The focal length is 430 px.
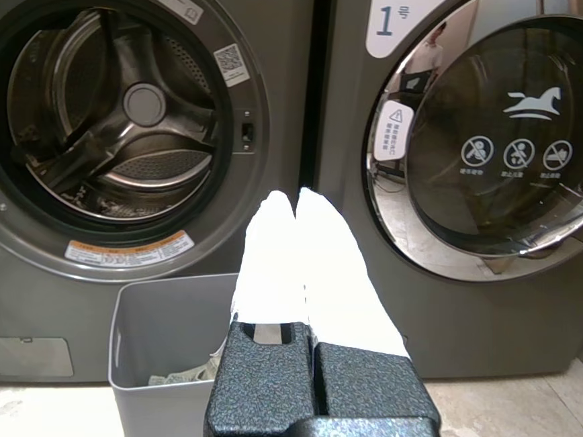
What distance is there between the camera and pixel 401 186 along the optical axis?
0.790m

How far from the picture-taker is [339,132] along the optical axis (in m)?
0.754

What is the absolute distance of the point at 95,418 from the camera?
0.845 m

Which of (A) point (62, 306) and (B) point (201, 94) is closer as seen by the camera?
(A) point (62, 306)

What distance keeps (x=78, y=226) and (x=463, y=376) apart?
901 mm

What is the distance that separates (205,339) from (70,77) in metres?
0.783

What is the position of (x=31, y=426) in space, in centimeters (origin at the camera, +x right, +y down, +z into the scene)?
(-52.0, 41.6, 81.6)

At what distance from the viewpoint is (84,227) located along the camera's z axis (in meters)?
0.804

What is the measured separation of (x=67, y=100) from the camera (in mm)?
1138

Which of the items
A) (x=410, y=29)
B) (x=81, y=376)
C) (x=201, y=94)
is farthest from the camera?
(x=201, y=94)

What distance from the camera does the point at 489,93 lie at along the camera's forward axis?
743mm

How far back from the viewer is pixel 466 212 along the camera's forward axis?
0.840 m

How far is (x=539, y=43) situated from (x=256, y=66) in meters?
0.454

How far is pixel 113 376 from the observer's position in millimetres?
610

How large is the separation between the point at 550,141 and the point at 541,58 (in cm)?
14.7

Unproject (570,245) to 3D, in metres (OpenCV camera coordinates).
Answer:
(0.544, 0.053, 0.885)

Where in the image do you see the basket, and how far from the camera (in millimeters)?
[162,331], 846 millimeters

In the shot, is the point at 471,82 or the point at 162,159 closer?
the point at 471,82
